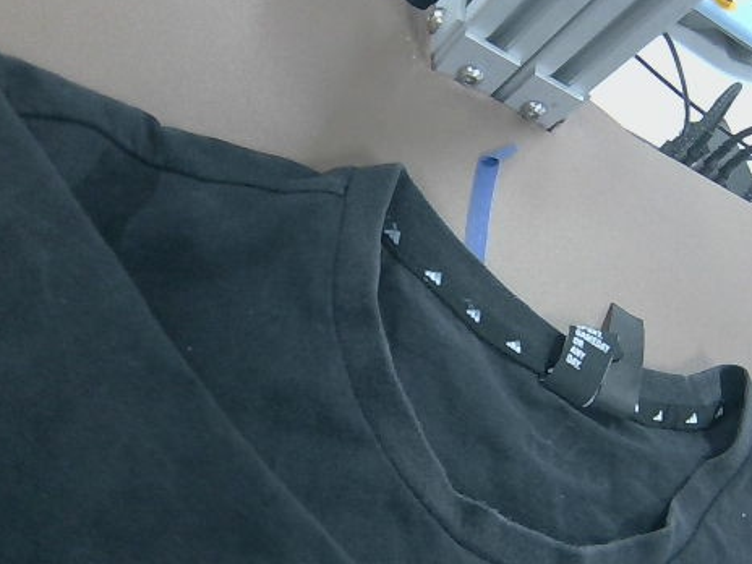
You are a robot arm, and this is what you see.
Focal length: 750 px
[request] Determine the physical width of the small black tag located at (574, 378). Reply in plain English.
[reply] From the image, the width of the small black tag located at (574, 378) is estimated at 2.0 cm.
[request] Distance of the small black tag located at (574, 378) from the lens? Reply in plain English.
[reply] The z-distance from the camera to the small black tag located at (574, 378) is 28.5 cm.
